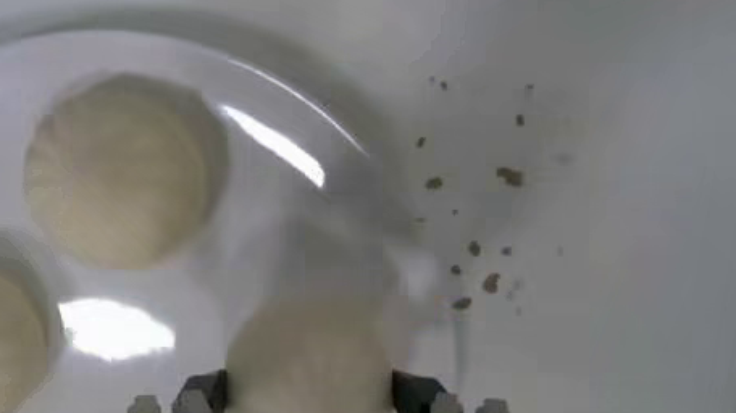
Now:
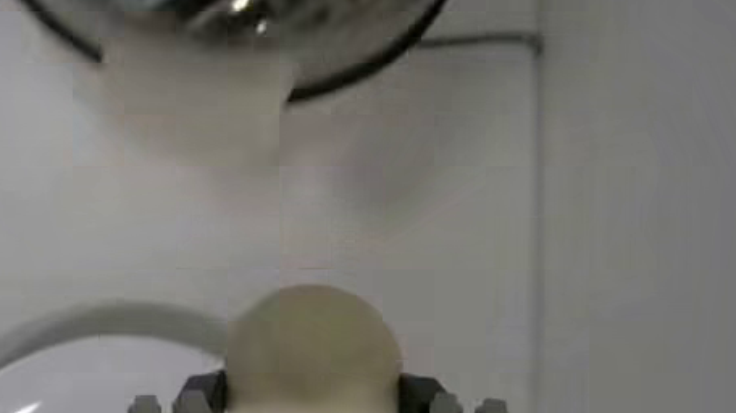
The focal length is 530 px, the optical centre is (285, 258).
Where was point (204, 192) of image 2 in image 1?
out of view
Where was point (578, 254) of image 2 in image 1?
out of view
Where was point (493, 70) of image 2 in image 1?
out of view
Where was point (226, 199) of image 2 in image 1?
out of view
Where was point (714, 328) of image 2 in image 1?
out of view
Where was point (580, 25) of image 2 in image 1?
out of view
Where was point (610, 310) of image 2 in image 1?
out of view
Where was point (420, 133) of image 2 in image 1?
out of view
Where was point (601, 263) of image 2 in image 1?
out of view
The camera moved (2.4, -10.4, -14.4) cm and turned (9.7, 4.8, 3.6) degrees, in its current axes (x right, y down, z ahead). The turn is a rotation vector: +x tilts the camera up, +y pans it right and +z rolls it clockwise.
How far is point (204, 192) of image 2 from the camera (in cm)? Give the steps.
Same point in image 1: out of view, so can't triangulate
Depth by eye ≈ 42.8 cm
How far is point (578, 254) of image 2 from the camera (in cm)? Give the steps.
Same point in image 1: out of view, so can't triangulate
Depth by eye ≈ 41.8 cm
